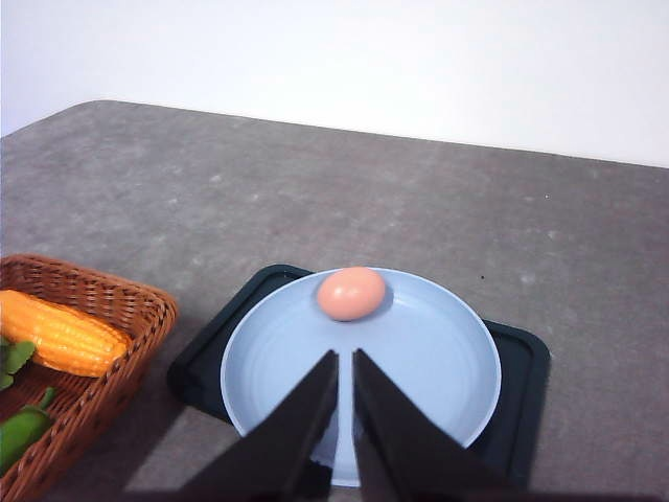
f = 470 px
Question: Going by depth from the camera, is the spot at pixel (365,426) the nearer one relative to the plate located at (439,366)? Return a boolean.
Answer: true

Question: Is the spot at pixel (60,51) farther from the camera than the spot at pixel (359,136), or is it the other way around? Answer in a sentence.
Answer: Of the spot at pixel (60,51) and the spot at pixel (359,136), the more distant from the viewpoint is the spot at pixel (60,51).

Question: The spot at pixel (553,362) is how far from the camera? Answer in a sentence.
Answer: The camera is separated from the spot at pixel (553,362) by 371mm.

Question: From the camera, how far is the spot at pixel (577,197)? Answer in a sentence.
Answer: The z-distance from the camera to the spot at pixel (577,197) is 562mm.

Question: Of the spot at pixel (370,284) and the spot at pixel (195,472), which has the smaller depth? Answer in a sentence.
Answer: The spot at pixel (370,284) and the spot at pixel (195,472) differ in depth, and the closer of them is the spot at pixel (195,472).

